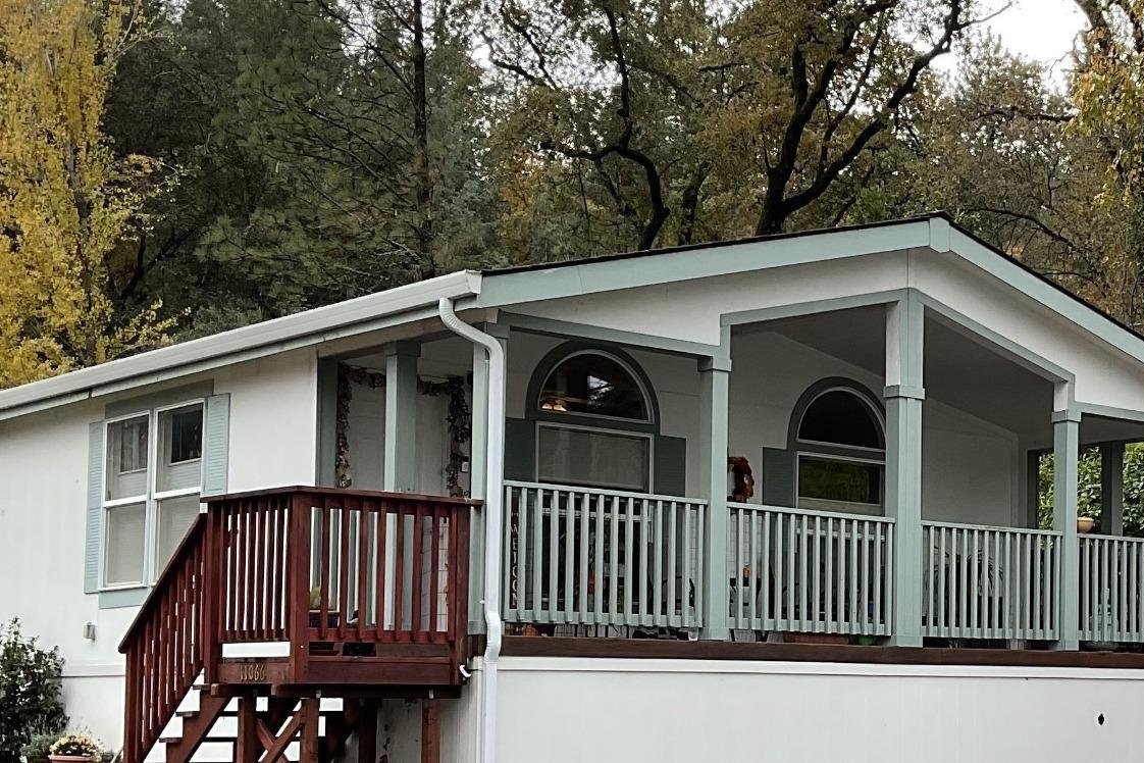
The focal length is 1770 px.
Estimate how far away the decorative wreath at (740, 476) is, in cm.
1469.5
